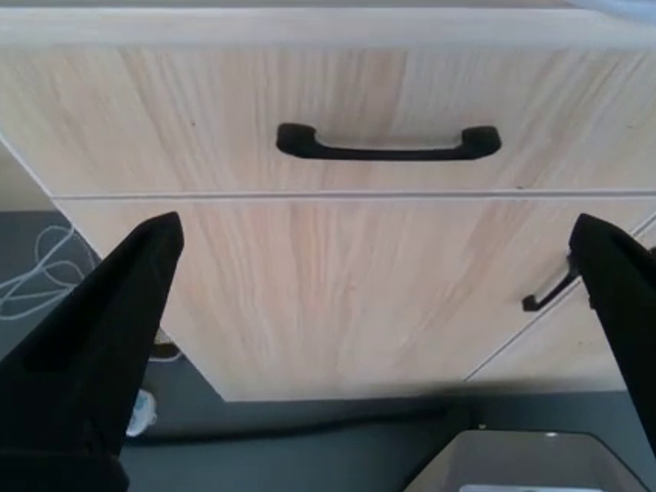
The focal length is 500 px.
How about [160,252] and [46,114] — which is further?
[46,114]

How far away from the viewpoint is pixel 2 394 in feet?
0.25

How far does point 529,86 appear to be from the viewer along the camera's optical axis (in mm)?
259

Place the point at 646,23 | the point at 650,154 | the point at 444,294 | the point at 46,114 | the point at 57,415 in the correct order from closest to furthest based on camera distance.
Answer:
1. the point at 57,415
2. the point at 646,23
3. the point at 46,114
4. the point at 650,154
5. the point at 444,294

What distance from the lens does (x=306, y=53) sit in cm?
23.8

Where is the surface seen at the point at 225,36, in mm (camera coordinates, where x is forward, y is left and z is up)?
(226, 45, 92)

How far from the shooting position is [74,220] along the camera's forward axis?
0.36 metres

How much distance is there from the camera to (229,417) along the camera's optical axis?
943 mm

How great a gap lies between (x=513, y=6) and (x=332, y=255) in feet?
0.80

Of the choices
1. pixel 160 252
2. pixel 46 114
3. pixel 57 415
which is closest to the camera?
pixel 57 415

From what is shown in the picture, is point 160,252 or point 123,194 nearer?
point 160,252

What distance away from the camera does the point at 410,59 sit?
0.24 m

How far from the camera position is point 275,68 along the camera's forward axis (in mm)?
245

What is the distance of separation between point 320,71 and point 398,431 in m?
0.83

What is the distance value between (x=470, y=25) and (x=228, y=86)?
4.64 inches

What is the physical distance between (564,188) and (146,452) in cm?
85.0

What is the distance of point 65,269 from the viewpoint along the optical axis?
3.409ft

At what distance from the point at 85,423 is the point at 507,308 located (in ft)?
1.68

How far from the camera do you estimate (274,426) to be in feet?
3.08

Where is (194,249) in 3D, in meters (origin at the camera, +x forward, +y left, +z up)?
(0.404, 0.104, -0.003)

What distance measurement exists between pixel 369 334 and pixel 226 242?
0.27 metres

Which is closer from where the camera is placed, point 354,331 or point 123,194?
point 123,194

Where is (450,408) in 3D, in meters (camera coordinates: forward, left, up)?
(0.961, -0.233, -0.306)
